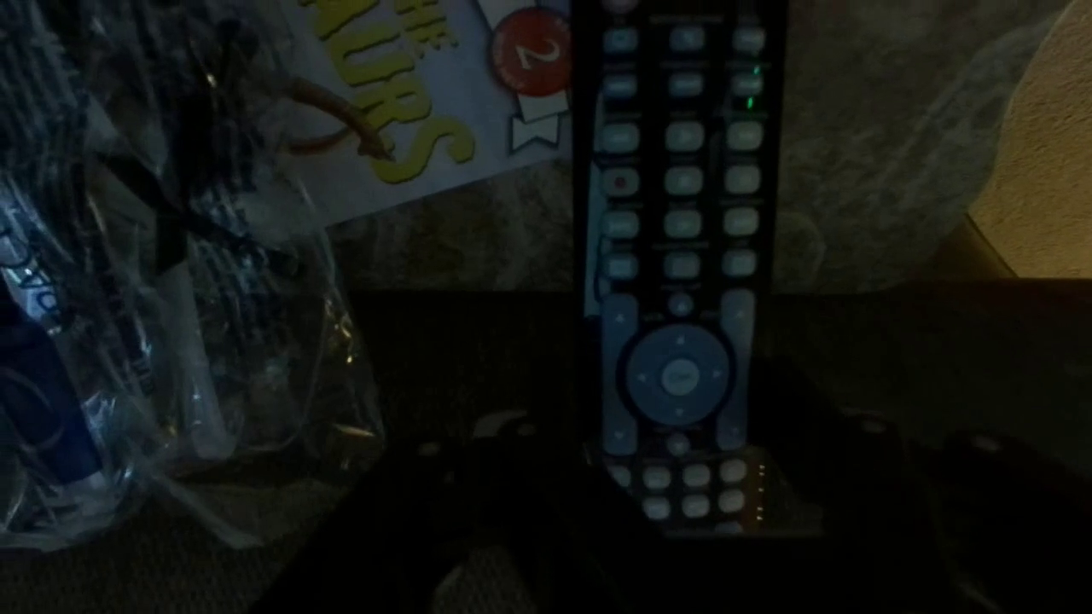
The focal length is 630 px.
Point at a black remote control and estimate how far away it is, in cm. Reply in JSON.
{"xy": [680, 58], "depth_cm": 13.6}
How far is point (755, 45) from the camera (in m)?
0.136
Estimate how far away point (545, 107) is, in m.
0.184
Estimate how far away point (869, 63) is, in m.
0.183
